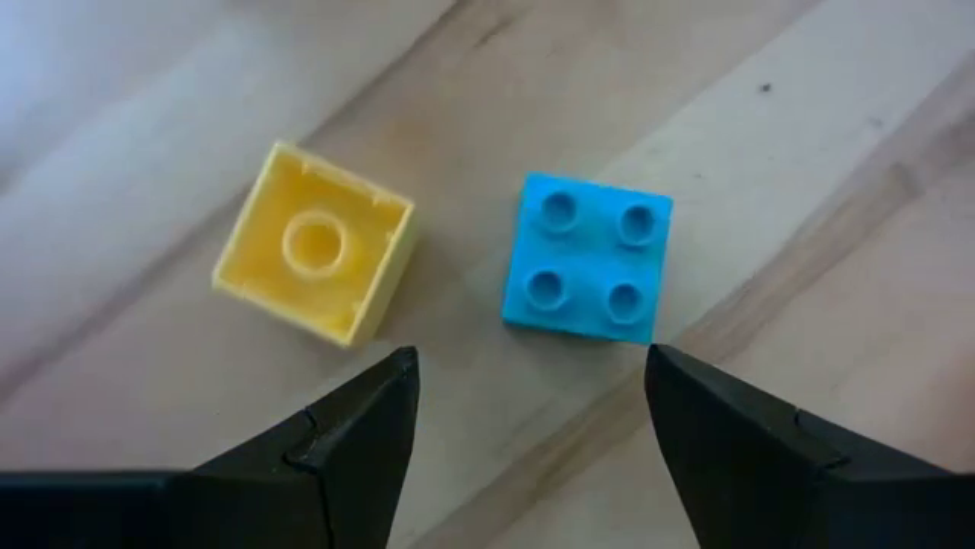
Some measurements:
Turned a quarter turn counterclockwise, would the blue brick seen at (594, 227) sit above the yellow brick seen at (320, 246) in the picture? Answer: yes
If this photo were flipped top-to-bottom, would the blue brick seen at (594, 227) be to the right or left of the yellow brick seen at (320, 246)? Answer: right
